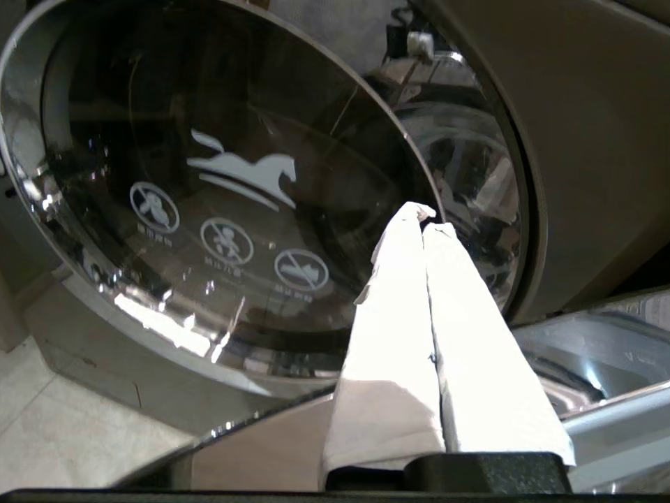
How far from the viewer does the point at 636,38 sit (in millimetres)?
215

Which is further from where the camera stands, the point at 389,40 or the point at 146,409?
the point at 146,409

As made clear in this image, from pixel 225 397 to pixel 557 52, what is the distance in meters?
0.58

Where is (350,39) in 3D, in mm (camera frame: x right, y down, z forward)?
(9, -121, 258)

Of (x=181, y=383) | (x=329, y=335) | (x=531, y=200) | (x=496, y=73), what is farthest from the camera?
(x=181, y=383)

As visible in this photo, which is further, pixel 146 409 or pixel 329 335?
pixel 146 409

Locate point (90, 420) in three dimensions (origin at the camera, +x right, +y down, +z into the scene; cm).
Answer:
(-42.9, 29.9, 83.2)

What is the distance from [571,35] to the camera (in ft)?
0.73

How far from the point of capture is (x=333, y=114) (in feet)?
0.99

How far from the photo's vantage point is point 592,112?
9.67 inches

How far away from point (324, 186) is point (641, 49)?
0.713 ft

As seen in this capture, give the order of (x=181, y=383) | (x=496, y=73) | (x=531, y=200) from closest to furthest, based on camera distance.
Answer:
1. (x=496, y=73)
2. (x=531, y=200)
3. (x=181, y=383)

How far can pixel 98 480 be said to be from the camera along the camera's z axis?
30.70 inches

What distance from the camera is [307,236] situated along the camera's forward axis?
39.4cm

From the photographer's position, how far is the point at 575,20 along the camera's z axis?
21.6cm

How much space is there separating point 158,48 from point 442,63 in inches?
7.55

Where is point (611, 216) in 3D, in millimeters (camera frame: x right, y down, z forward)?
(193, -24, 295)

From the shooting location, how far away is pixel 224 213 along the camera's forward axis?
406 mm

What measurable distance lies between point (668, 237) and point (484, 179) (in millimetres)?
147

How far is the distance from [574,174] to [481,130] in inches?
2.68

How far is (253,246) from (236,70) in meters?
0.17

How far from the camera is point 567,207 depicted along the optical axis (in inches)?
11.66
